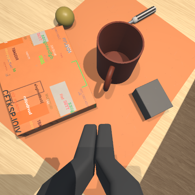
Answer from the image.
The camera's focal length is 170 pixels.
[request] Compute the x-y correction (tool frame, no approach) needed to point the gripper at the ball.
[reply] left 9.0 cm, then up 6.1 cm
[request] Compute the x-y correction (tool frame, no approach) needed to point the gripper at the screwdriver.
[reply] right 9.3 cm, then up 6.3 cm
[request] How far past the fingertips, in the pointing direction, is the screwdriver?
[reply] 37.4 cm
[request] The mug, left or right of the fingertips, and how much?
[reply] right 2.7 cm
[request] How far ahead along the tool axis is the ball from the TCP?
[reply] 31.9 cm
[request] Operator check: the box at column 41, row 80 left or right of TCP?
[reply] left
[request] On which side, left or right, of the fingers is the block at column 151, row 99?
[reply] right
[request] How far must I push the gripper forward so the fingertips line up with the mug?
[reply] 30.3 cm
